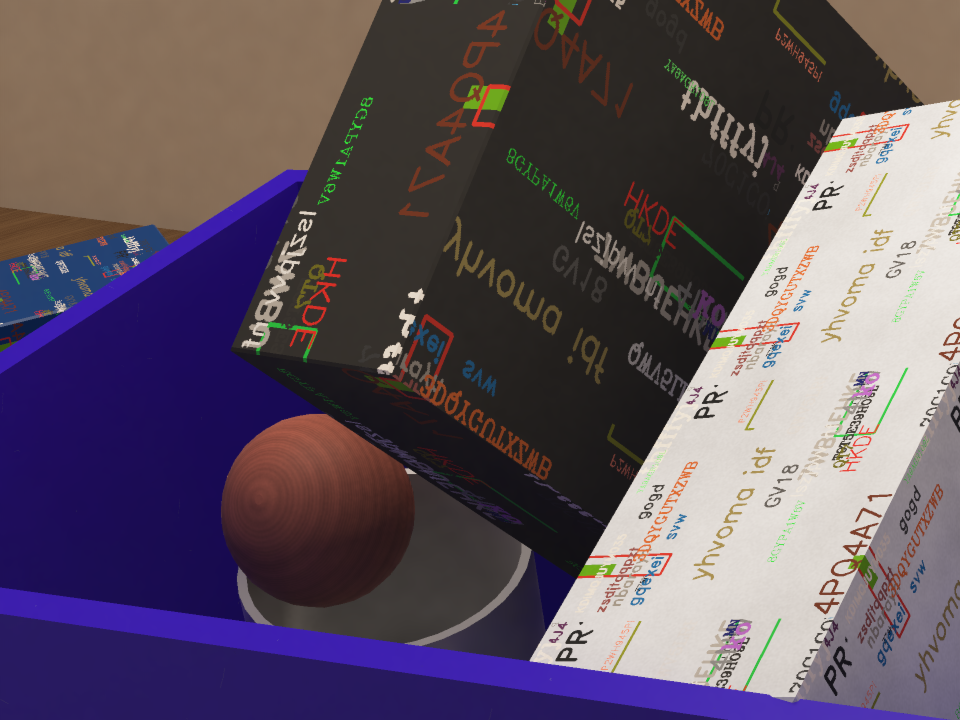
which one is more distant the surface at [958, 393] or the ball at [316, 512]

The ball at [316, 512]

I'd like to know the distance between the surface at [551, 240] and the ball at [316, 512]. No need to be exact.

0.14 meters

The surface at [158, 597] and the surface at [557, 684]: distance? No need to be exact.

0.31 meters

Which would the camera see as farther away: the surface at [158, 597] or the surface at [551, 240]?

The surface at [158, 597]

